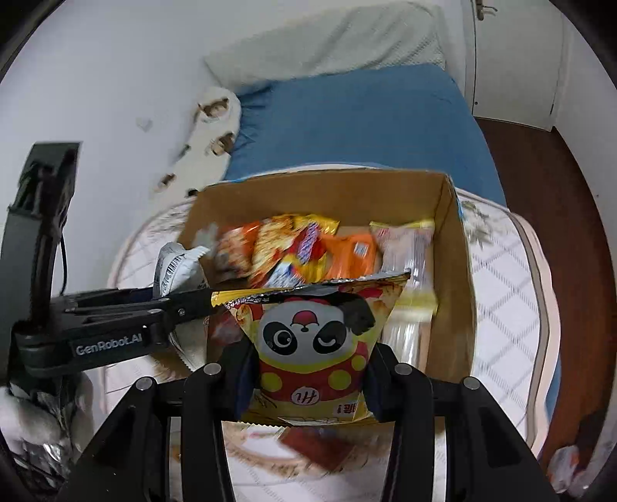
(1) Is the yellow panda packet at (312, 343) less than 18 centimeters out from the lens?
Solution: yep
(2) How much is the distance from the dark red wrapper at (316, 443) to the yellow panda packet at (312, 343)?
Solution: approximately 28.9 centimeters
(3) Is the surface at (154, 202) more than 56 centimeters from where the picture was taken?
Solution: yep
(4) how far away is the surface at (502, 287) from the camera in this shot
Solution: approximately 26.7 centimeters
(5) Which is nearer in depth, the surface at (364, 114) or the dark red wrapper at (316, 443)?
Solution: the dark red wrapper at (316, 443)
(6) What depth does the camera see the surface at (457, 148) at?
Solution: approximately 79.4 centimeters
